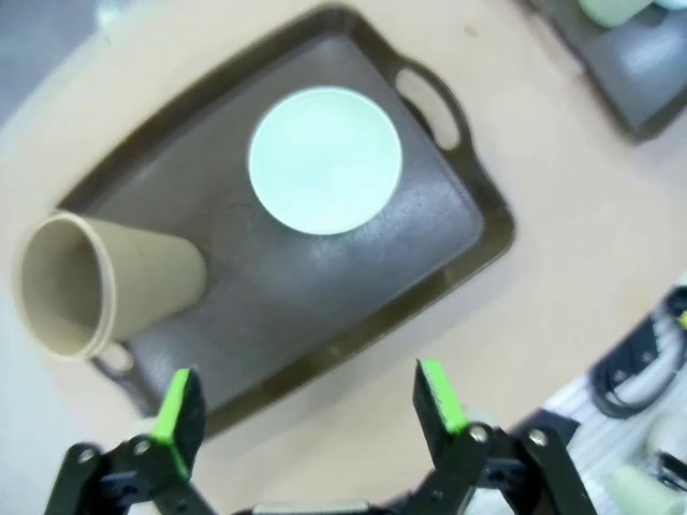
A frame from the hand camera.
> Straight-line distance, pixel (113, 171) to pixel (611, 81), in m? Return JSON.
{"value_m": 0.538}
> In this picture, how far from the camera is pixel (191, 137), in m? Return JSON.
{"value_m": 0.343}
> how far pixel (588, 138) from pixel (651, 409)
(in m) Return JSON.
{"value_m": 0.489}
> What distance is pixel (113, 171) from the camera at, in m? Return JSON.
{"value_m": 0.339}
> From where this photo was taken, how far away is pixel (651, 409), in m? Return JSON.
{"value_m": 0.473}
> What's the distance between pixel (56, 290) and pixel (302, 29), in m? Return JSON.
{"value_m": 0.304}
